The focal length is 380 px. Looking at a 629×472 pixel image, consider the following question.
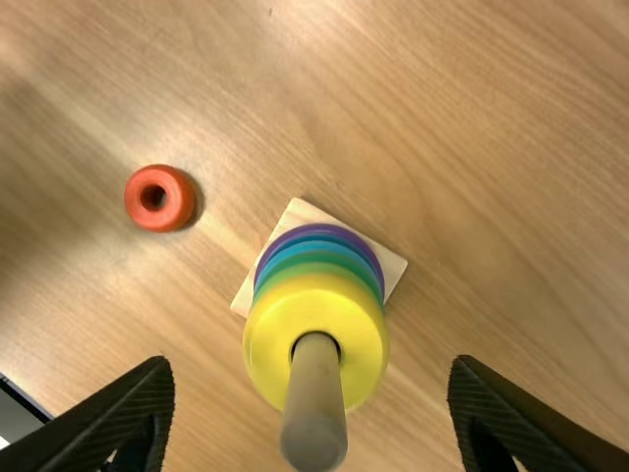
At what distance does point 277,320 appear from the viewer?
0.443 ft

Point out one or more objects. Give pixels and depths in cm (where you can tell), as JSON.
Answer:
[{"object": "yellow ring", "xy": [267, 339]}, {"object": "peg", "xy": [316, 403], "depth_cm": 9.7}]

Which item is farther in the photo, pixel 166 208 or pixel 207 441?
pixel 207 441

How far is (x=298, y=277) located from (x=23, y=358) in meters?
0.246

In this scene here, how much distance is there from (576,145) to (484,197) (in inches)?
2.72

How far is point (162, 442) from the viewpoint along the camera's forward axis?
90 millimetres

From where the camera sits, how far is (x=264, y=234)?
259mm

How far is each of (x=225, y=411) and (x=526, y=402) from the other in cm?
24.5

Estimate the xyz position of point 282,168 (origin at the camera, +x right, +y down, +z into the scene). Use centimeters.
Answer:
(-1.7, -4.6, 25.5)

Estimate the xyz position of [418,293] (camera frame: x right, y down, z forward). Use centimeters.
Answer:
(7.5, 3.8, 26.0)

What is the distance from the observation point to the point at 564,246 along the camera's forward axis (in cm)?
25.6

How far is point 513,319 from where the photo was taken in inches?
10.27

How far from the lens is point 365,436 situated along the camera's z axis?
10.63 inches

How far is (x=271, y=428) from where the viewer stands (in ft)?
0.888

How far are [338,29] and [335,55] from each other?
17mm

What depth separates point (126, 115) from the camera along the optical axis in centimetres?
25.4

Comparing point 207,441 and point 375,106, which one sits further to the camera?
point 207,441
